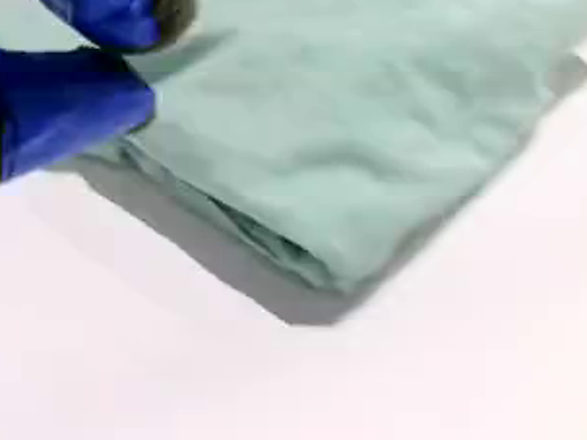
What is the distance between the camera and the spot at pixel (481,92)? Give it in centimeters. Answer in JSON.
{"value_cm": 20.5}
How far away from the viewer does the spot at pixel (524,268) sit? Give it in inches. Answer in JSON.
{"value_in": 7.7}
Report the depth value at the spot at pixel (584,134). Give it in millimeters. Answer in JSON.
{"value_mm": 226}
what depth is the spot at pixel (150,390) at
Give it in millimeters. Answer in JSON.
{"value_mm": 175}
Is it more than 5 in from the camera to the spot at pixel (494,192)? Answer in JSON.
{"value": true}
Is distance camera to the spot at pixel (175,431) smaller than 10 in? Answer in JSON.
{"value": true}
